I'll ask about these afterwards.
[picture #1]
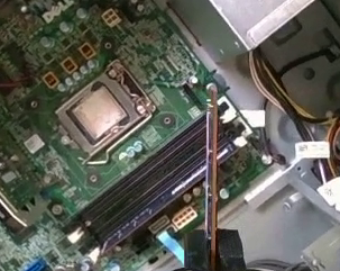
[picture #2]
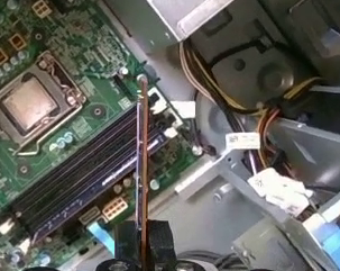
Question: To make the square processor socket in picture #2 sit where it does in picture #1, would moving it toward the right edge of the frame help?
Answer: yes

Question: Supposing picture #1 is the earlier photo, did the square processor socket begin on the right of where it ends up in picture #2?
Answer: yes

